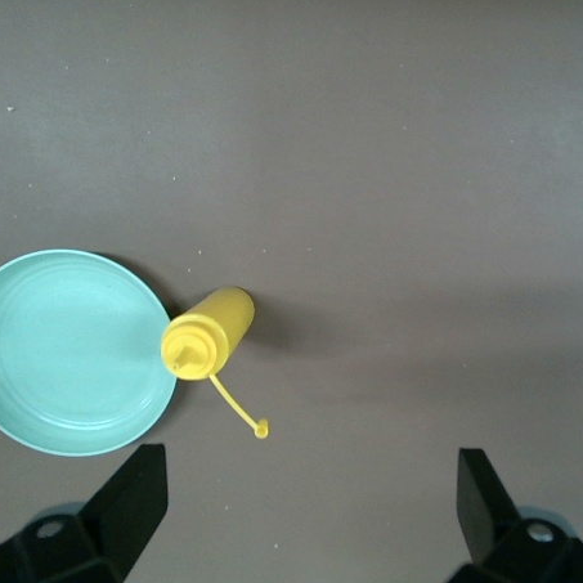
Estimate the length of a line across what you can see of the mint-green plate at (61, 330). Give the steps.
Physical size ≈ 19.8 cm
Edge pixels: (52, 249), (78, 455)
Size in the image = √((78 - 52)² + (455 - 249)²) = 208 px
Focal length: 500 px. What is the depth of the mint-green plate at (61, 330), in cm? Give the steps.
Distance = focal length × physical size / size in the image = 500 × 19.8 / 208 = 47.6 cm
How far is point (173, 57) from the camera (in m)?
0.447
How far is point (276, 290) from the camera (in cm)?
48.2
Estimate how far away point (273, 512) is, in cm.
51.8
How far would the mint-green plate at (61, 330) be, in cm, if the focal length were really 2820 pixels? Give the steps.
Distance = focal length × physical size / size in the image = 2820 × 19.8 / 208 = 268.4 cm
